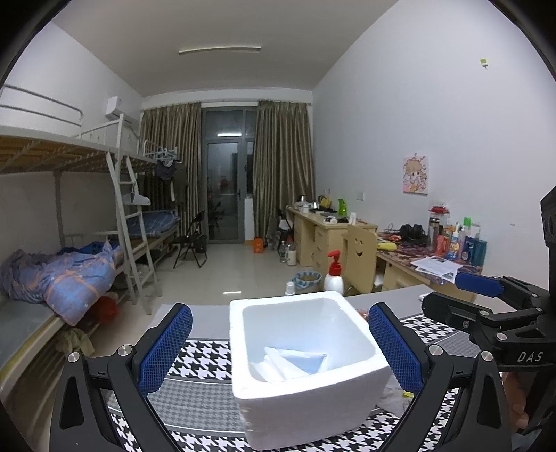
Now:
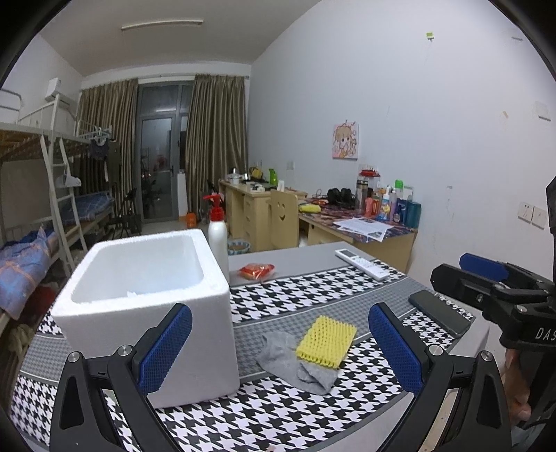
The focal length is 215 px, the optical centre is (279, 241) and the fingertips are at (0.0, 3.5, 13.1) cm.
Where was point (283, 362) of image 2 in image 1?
[392, 400]
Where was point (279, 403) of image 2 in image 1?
[390, 431]
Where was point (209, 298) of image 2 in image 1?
[377, 372]
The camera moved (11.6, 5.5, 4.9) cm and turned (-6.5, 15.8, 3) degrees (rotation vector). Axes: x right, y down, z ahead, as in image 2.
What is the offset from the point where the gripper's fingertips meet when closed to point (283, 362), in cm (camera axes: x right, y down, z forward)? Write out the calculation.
In image 1: (392, 400)
Lens distortion: too large to triangulate
Estimated depth ~ 26.8 cm
Right of the camera ~ 0.5 cm
Down from the camera ~ 17.0 cm
Offset = (right, down, depth) - fingertips = (0.5, 17.0, 26.8) - (0.0, 3.5, 13.1) = (0.5, 13.5, 13.7) cm
Would the fingertips close on that exact spot? no
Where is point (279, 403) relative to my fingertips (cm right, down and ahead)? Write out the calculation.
In image 1: (390, 431)
Lens distortion: too large to triangulate
Estimated depth ~ 20.7 cm
Right of the camera ~ 0.0 cm
Down from the camera ~ 19.7 cm
Offset = (right, down, depth) - fingertips = (0.0, 19.7, 20.7) - (0.0, 3.5, 13.1) = (0.0, 16.2, 7.6) cm
Would the fingertips close on that exact spot? no
